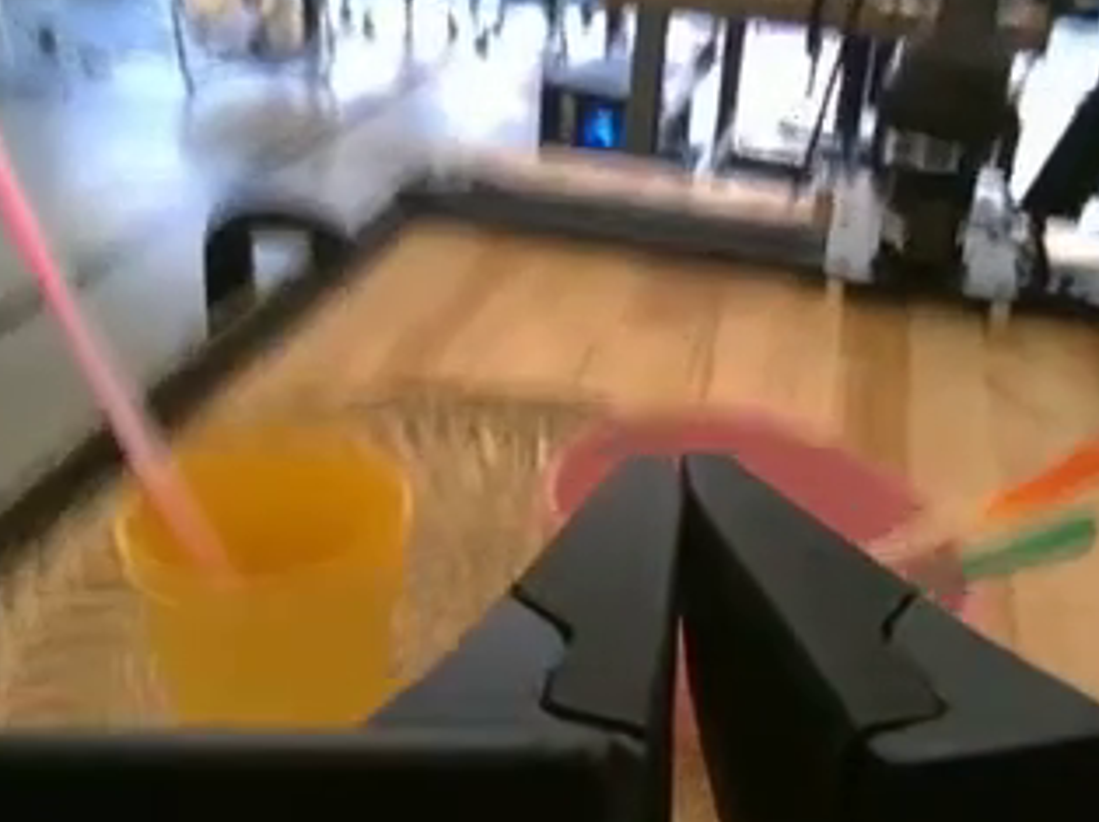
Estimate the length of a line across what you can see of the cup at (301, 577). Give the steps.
Physical span: about 7.4 cm
Edges: (127, 577), (404, 577)
Span in the image = 404 - 127 = 277 px
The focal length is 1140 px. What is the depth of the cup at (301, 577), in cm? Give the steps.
Depth = focal length * physical span / span in the image = 1140 * 7.4 / 277 = 30.5 cm
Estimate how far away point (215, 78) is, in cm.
434.6
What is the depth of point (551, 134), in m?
2.808
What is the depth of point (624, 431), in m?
0.453
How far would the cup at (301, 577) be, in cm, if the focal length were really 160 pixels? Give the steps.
Depth = focal length * physical span / span in the image = 160 * 7.4 / 277 = 4.3 cm
